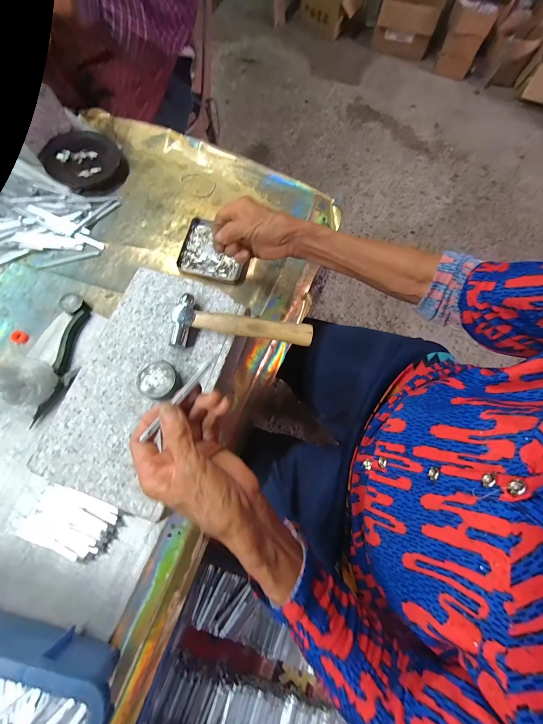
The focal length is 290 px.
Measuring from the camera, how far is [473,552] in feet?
0.650

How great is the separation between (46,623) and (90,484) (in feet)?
0.561

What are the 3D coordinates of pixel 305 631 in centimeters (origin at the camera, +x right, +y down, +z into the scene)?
(2.6, 20.1, 21.3)

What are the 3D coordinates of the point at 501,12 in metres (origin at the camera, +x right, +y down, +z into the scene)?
(1.048, -1.593, 1.305)

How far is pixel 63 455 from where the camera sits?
27.7cm

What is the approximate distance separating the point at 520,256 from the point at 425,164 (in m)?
0.554

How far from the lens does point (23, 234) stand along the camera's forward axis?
430 millimetres

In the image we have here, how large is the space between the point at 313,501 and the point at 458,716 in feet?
0.701

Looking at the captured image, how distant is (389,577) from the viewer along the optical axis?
0.260 meters

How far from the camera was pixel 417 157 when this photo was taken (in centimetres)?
125.1

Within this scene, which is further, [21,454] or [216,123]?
[216,123]

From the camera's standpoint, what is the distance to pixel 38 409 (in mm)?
356

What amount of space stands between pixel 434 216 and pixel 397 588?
1314mm

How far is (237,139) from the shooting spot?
4.448 feet

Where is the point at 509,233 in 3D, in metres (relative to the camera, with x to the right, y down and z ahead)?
(0.944, -0.512, 1.137)

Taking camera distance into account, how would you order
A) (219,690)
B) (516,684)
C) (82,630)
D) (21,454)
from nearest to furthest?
(516,684) < (82,630) < (21,454) < (219,690)

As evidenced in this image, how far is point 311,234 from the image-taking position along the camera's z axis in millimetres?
340

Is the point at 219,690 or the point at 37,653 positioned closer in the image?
the point at 37,653

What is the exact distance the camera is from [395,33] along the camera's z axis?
4.773 feet

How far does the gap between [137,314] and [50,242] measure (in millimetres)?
247

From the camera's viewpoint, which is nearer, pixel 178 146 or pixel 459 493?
pixel 459 493

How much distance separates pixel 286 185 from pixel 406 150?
3.800 feet

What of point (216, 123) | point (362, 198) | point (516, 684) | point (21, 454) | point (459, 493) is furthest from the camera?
point (362, 198)
